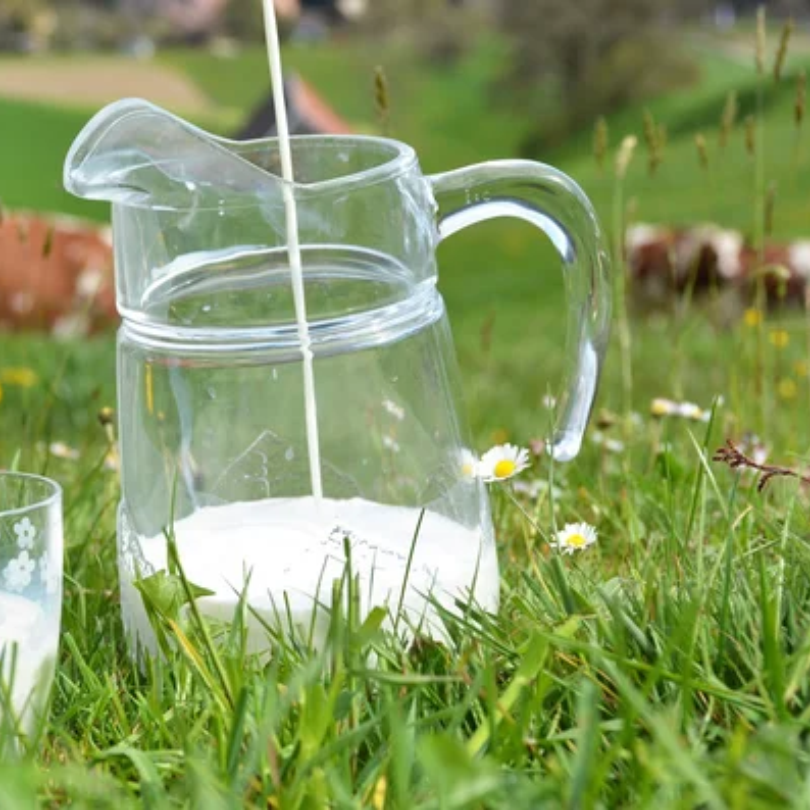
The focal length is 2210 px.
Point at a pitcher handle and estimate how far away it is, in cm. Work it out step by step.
Position in the image: (572, 247)
Opposite edges: (502, 162), (582, 443)
Apparent size = √((582 - 502)² + (443 - 162)²) = 292 px
Real size ≈ 10.8 cm
Depth = focal length × real size / apparent size = 2210 × 10.8 / 292 = 81.7 cm
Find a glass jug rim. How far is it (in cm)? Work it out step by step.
Position in the image: (247, 147)
Opposite edges: (72, 147), (415, 164)
Apparent size = √((415 - 72)² + (164 - 147)²) = 343 px
Real size ≈ 12.1 cm
Depth = focal length × real size / apparent size = 2210 × 12.1 / 343 = 78.0 cm
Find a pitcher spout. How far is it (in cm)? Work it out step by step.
Position in the image: (158, 162)
Opposite edges: (70, 147), (278, 180)
Apparent size = √((278 - 70)² + (180 - 147)²) = 211 px
Real size ≈ 7.4 cm
Depth = focal length × real size / apparent size = 2210 × 7.4 / 211 = 77.5 cm
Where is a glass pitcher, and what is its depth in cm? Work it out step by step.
Position in the image: (360, 370)
Opposite edges: (270, 141), (364, 615)
Apparent size = √((364 - 270)² + (615 - 141)²) = 483 px
Real size ≈ 17.7 cm
Depth = focal length × real size / apparent size = 2210 × 17.7 / 483 = 81.0 cm
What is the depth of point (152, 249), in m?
0.805
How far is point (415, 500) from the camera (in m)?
0.825
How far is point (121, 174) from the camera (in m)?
0.784
